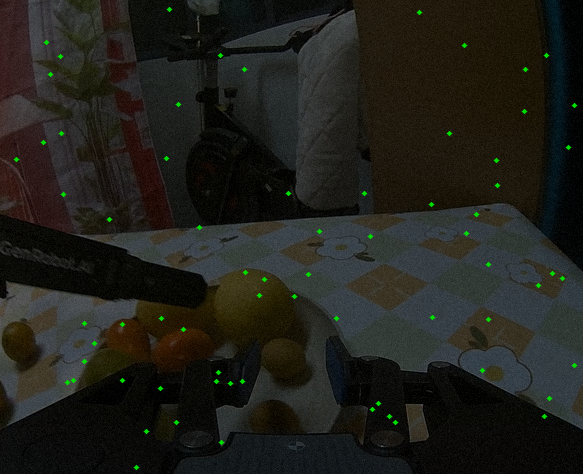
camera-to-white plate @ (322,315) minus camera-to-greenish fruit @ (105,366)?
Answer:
4.9 cm
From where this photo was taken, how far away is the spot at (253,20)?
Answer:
136.4 cm
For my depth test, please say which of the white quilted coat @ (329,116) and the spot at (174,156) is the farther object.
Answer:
the spot at (174,156)
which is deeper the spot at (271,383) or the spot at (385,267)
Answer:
the spot at (385,267)
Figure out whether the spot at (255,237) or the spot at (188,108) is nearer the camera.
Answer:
the spot at (255,237)
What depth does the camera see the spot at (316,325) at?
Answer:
21.6 cm
